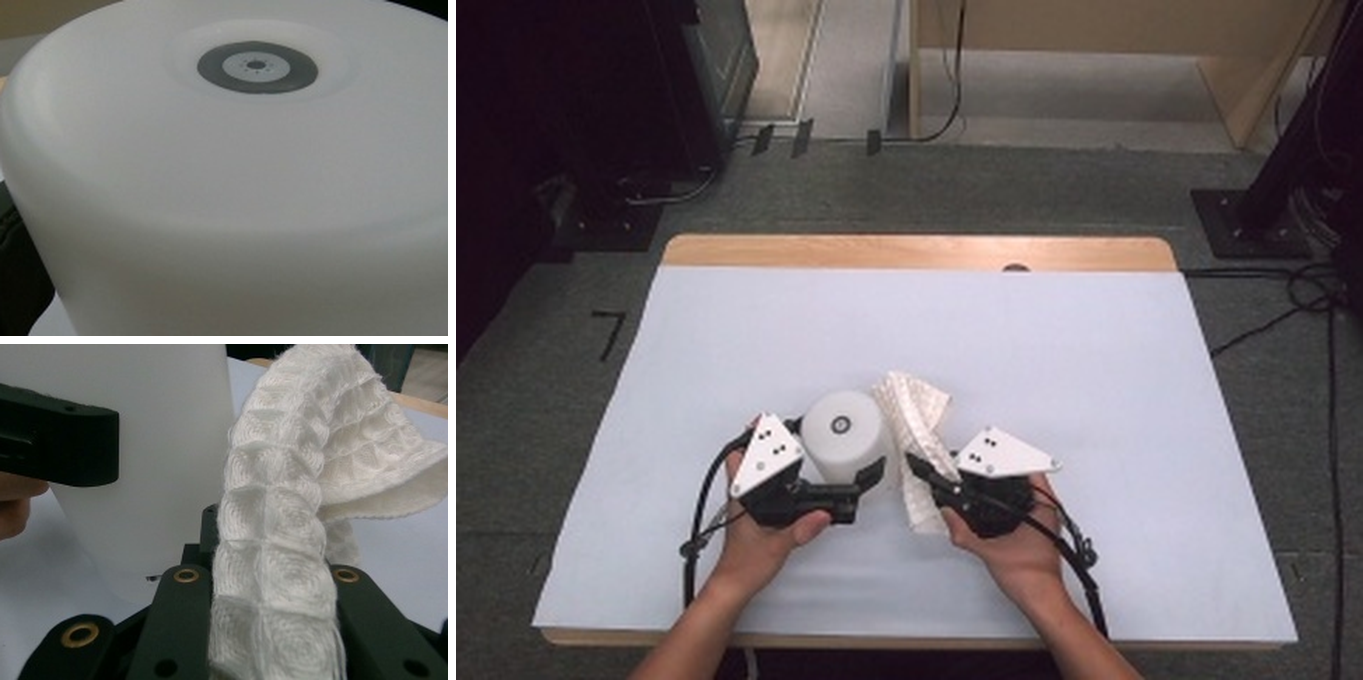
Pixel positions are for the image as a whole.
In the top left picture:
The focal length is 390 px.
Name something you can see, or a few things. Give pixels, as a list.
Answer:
- cup (276, 194)

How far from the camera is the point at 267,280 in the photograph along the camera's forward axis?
0.045 m

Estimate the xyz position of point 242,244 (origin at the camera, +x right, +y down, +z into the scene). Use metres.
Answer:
(0.002, 0.009, 0.044)

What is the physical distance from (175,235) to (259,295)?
12mm

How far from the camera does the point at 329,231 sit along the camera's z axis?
0.045 metres

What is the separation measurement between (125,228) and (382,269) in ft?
0.099

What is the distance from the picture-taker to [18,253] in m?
0.070

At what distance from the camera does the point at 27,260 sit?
72 mm

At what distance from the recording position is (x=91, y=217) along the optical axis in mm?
47

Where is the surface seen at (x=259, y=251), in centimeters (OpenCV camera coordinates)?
(0.4, 0.9, 4.4)

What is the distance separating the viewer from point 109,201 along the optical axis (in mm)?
47

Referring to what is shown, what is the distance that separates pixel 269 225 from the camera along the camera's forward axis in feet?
0.148

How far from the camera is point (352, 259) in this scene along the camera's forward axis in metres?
0.044
